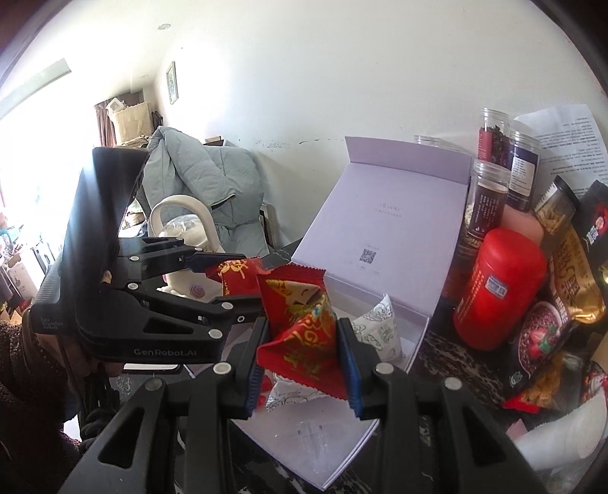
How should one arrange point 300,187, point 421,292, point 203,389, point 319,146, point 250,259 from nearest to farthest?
point 203,389, point 250,259, point 421,292, point 319,146, point 300,187

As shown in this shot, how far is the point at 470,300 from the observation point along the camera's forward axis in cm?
25.0

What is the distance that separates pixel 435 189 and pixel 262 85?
0.740 meters

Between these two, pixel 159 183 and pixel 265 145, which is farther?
pixel 265 145

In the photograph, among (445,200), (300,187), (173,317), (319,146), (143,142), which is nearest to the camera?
(173,317)

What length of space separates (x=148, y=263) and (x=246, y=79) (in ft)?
3.073

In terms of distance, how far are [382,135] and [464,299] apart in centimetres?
40.6

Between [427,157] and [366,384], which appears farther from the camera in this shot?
[427,157]

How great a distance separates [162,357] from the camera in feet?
0.318

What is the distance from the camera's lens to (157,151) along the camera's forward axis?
71.0 cm

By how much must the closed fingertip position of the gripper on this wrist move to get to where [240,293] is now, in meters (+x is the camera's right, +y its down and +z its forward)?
(-0.047, -0.014, 0.040)

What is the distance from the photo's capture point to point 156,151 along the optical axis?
712 millimetres

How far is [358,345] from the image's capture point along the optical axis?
0.301ft

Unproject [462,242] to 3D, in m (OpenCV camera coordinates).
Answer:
(0.234, -0.030, 0.282)

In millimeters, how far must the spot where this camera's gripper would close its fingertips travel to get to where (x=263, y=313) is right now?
39

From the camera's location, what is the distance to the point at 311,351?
98 mm

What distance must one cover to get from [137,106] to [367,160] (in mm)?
3135

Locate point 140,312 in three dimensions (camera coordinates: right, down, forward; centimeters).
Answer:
(-8.4, 2.6, 9.9)

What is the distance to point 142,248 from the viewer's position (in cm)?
15.8

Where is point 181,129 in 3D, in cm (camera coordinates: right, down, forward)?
(-103.5, -115.4, 157.5)

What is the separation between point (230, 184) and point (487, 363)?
3.025ft

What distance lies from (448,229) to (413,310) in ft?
0.423

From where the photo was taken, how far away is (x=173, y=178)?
0.716 meters

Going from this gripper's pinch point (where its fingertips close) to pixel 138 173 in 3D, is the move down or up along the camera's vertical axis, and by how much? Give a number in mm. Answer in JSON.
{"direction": "up", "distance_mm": 75}

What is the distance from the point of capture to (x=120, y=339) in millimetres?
81

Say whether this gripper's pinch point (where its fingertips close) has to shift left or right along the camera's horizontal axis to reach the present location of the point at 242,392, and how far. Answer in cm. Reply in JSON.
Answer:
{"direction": "left", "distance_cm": 2.2}

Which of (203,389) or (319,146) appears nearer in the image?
(203,389)
